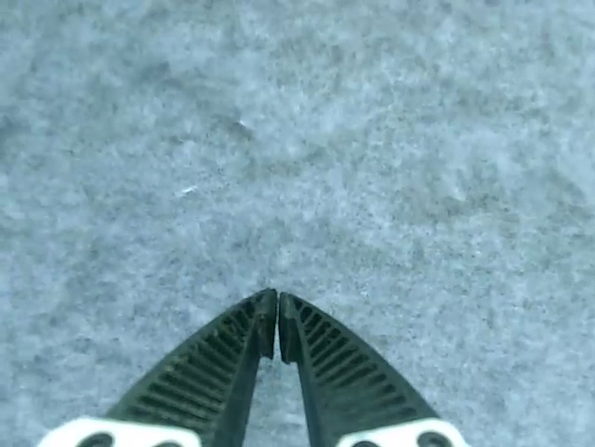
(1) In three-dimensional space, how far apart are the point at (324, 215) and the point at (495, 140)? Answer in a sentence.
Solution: The direct distance between the point at (324, 215) and the point at (495, 140) works out to 63 mm.
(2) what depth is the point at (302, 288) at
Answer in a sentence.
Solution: In camera coordinates, the point at (302, 288) has a depth of 135 mm.
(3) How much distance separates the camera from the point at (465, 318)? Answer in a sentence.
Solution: The point at (465, 318) appears at a camera distance of 133 mm.
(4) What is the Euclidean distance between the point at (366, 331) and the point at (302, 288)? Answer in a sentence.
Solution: The vector from the point at (366, 331) to the point at (302, 288) has a length of 24 mm.
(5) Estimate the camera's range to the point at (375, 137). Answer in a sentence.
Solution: The camera sees the point at (375, 137) at a depth of 142 mm.
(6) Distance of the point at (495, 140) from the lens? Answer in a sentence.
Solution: The z-distance from the camera to the point at (495, 140) is 141 mm.
